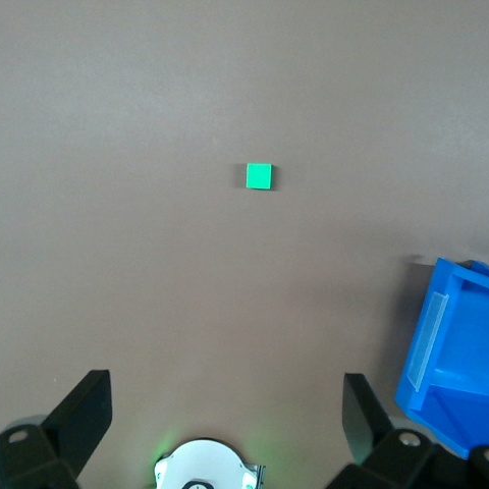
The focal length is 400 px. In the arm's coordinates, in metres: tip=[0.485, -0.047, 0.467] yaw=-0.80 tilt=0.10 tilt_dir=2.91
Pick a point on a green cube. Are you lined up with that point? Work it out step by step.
Green cube: at (260, 177)
Where the gripper would land: (270, 249)
Error right in the image ≈ -0.012 m
Error up in the image ≈ 0.105 m
Image right, in the arm's axes = (cos(yaw), sin(yaw)) = (cos(-0.80), sin(-0.80)) = (0.697, -0.717)
Image up, in the arm's axes = (-sin(yaw), cos(yaw)) = (0.717, 0.697)
Move = error right × image right + error up × image up = -0.012 × (0.697, -0.717) + 0.105 × (0.717, 0.697) = (0.067, 0.082) m
New position = tip + move = (0.485, -0.047) + (0.067, 0.082) = (0.552, 0.035) m
Length of the move = √(0.067² + 0.082²) = 0.106 m
Lined up (within 0.02 m)? 0.106 ≥ 0.02, so no
